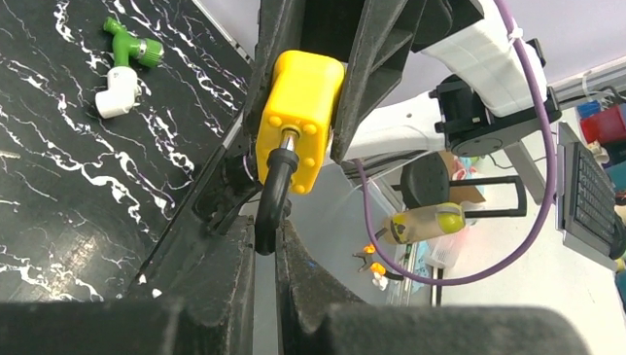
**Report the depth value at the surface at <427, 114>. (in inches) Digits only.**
20.8

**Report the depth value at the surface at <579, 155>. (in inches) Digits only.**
27.8

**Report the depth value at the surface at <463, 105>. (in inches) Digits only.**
20.0

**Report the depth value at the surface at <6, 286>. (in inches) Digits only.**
15.5

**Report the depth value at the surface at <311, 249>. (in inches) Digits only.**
30.9

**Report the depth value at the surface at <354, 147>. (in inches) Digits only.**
21.8

